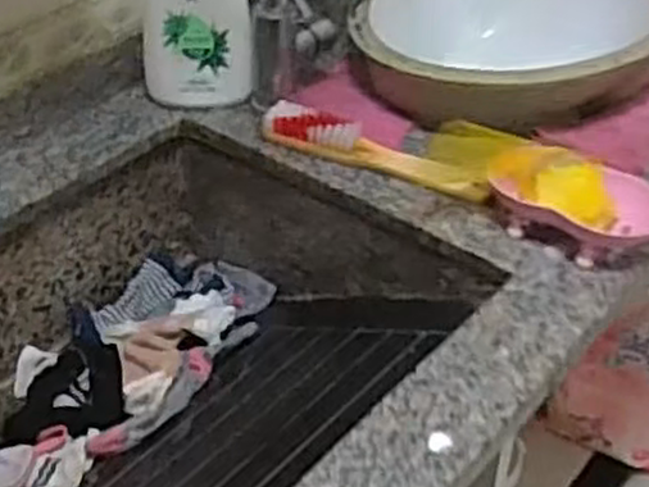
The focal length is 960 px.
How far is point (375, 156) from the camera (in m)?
0.913
